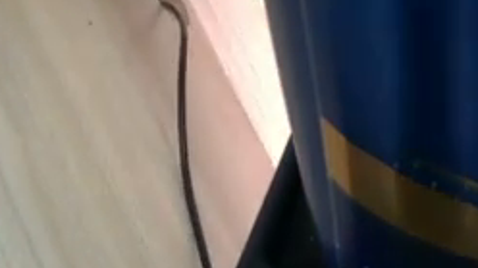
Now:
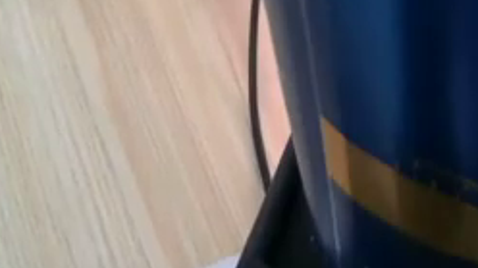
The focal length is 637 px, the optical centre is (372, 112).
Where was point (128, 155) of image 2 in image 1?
[54, 245]
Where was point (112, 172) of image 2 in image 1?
[39, 266]
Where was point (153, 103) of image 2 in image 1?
[79, 186]
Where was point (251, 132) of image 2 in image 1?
[184, 195]
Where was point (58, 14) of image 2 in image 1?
out of view
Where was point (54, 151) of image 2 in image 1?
out of view
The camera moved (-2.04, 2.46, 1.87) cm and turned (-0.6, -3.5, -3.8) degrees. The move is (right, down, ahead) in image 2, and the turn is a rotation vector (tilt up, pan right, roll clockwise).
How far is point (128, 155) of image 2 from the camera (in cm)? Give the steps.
In image 1: (54, 245)
Lens distortion: small
With the camera's turn undone = (54, 245) rotated by (0.6, 3.5, 3.8) degrees = (94, 215)
Disparity in y = 215 − 155 = 60 px
Pixels from centre = 215 − 112 = 103 px
Depth = (focal length × move down − pixels from centre × move ahead) / disparity = (637 × 2.46 − 103 × 1.87) / 60 = (1567.02 − 192.61) / 60 = 1374.41 / 60 = 22.9 cm
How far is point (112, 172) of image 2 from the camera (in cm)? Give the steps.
In image 1: (39, 266)
Lens distortion: small
With the camera's turn undone = (39, 266) rotated by (0.6, 3.5, 3.8) degrees = (79, 234)
Disparity in y = 234 − 172 = 62 px
Pixels from centre = 234 − 112 = 122 px
Depth = (focal length × move down − pixels from centre × move ahead) / disparity = (637 × 2.46 − 122 × 1.87) / 62 = (1567.02 − 228.14) / 62 = 1338.88 / 62 = 21.6 cm
